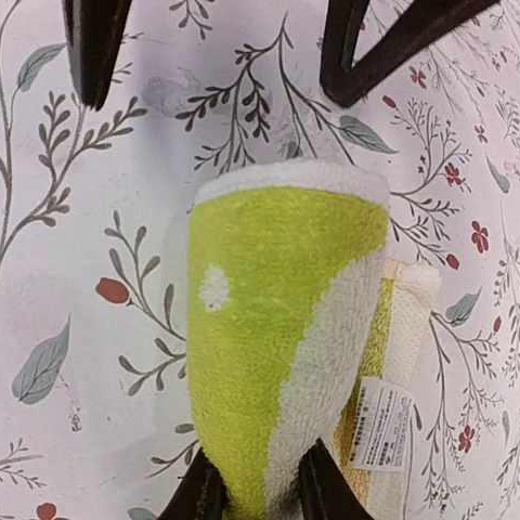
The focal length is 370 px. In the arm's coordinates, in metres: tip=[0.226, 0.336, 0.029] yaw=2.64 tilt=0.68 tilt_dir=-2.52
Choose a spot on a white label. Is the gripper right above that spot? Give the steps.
White label: at (384, 406)
Where the gripper would land: (262, 446)
Error right in the image ≈ 0.045 m
Error up in the image ≈ 0.004 m
Image right, in the arm's axes = (cos(yaw), sin(yaw)) = (cos(2.64), sin(2.64)) = (-0.877, 0.481)
Image up, in the arm's axes = (-sin(yaw), cos(yaw)) = (-0.481, -0.877)
Move = error right × image right + error up × image up = 0.045 × (-0.877, 0.481) + 0.004 × (-0.481, -0.877) = (-0.041, 0.018) m
New position = tip + move = (0.226, 0.336) + (-0.041, 0.018) = (0.185, 0.354) m
Length of the move = √((-0.041)² + 0.018²) = 0.045 m
Lined up (within 0.02 m)? 0.045 ≥ 0.02, so no
